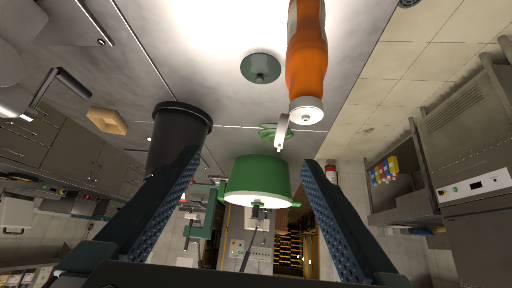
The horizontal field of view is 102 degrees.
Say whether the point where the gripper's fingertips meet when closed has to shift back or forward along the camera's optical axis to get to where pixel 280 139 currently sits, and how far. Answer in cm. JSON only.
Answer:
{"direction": "forward", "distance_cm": 5.4}

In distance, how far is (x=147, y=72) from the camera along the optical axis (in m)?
0.489

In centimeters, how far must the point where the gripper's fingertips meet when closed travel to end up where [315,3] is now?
23.3

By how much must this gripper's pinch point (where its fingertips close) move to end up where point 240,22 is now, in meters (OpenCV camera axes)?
(-0.023, -0.219, 0.188)

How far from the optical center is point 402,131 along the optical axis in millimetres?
2252

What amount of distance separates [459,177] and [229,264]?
3557 mm

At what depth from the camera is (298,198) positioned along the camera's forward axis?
590.3 cm

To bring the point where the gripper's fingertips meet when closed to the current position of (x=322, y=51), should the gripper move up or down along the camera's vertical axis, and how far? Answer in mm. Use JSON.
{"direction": "up", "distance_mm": 118}

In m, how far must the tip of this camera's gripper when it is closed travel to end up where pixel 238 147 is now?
0.671

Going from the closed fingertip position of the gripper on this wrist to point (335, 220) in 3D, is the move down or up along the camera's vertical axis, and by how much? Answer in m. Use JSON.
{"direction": "down", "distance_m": 0.023}

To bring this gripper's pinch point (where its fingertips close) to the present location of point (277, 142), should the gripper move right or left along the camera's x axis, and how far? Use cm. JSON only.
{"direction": "right", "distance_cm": 2.6}

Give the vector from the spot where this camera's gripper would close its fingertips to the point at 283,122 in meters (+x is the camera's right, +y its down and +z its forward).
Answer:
(0.032, -0.036, 0.053)

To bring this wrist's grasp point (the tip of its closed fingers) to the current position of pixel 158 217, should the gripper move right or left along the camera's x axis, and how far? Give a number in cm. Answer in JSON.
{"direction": "left", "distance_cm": 3.9}

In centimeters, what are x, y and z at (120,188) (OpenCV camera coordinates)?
(-163.2, 53.6, 253.4)

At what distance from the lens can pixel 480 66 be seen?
1424 millimetres

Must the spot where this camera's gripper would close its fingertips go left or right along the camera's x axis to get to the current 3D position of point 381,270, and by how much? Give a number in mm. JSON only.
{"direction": "right", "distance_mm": 49}

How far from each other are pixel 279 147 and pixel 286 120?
1.16 inches

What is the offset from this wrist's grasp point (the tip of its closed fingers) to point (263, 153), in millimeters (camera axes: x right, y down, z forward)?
(34, 25, 700)

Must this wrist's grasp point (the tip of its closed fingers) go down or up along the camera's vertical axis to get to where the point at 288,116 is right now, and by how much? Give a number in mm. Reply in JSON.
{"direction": "up", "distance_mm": 43}
